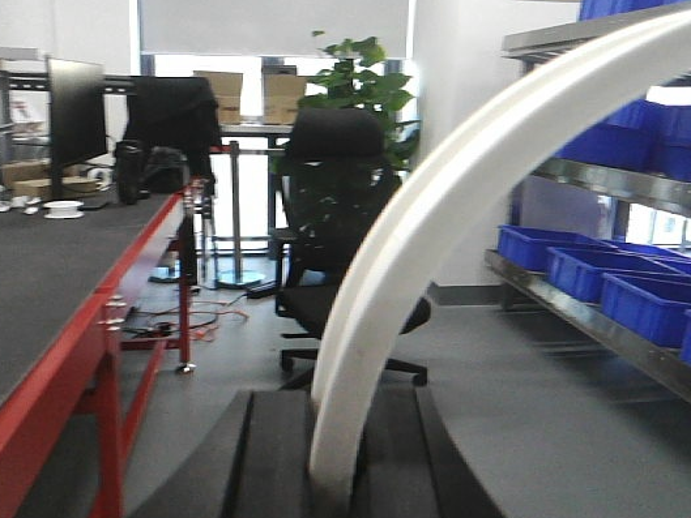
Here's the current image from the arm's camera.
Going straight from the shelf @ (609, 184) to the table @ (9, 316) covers 1.99 m.
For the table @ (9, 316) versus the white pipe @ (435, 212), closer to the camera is the white pipe.
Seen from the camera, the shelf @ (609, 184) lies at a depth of 2.34 m.
